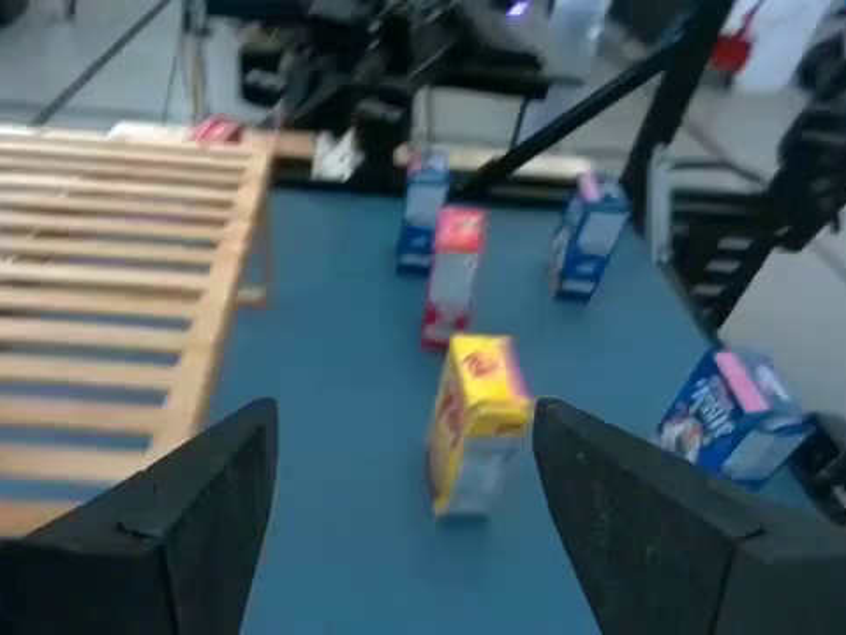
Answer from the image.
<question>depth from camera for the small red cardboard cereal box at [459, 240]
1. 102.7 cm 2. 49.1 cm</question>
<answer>2. 49.1 cm</answer>
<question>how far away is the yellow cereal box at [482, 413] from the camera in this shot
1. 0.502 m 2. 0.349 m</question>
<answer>2. 0.349 m</answer>
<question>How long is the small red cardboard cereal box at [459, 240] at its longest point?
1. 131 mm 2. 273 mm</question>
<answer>1. 131 mm</answer>
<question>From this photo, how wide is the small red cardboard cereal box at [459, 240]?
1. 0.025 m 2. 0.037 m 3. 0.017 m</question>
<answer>2. 0.037 m</answer>
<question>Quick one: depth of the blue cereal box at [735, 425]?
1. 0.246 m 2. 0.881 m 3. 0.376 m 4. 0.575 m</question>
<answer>3. 0.376 m</answer>
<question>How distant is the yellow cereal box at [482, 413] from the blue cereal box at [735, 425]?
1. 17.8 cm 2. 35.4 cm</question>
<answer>1. 17.8 cm</answer>
